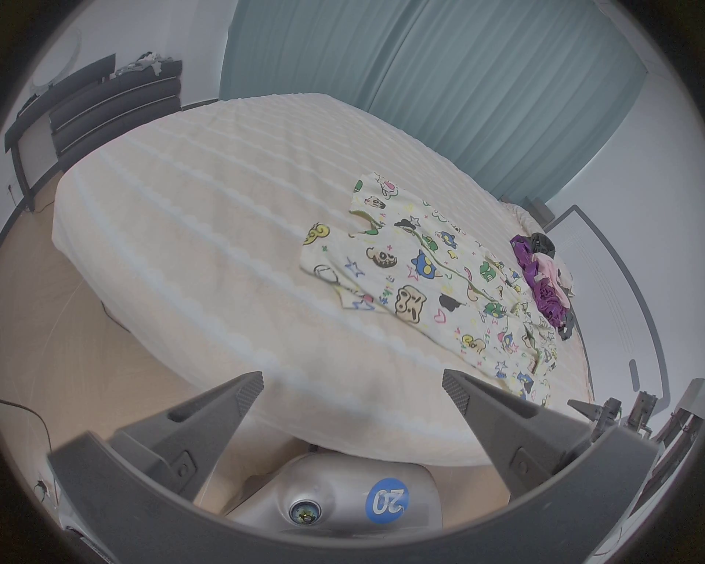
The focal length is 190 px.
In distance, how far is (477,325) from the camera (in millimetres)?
262

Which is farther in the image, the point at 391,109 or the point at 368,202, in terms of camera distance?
the point at 391,109

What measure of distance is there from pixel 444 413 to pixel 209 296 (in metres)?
0.284

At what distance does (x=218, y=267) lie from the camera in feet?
0.562

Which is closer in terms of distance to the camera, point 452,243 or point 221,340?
point 221,340

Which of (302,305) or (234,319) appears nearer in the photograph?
(234,319)

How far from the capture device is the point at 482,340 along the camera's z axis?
0.842ft

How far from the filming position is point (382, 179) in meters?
0.377

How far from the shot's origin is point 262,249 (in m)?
0.203

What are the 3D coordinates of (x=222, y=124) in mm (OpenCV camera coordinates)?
(-316, -386, 325)

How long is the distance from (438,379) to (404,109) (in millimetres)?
1684

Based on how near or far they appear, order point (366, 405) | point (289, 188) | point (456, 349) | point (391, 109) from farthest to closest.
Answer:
point (391, 109) → point (289, 188) → point (456, 349) → point (366, 405)

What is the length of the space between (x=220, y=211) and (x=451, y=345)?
0.349m

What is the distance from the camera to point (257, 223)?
0.715ft

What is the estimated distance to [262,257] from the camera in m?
0.197

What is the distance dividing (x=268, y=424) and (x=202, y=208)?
254 mm

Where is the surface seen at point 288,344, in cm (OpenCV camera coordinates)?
(-5.7, 5.8, 16.4)

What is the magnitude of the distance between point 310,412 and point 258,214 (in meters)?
0.234

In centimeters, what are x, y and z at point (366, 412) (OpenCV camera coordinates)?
(1.4, 12.7, 16.2)

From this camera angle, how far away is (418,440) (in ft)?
0.547

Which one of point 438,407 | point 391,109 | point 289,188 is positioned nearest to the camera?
point 438,407

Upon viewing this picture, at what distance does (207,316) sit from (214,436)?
0.128 metres

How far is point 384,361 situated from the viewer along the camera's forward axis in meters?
0.191
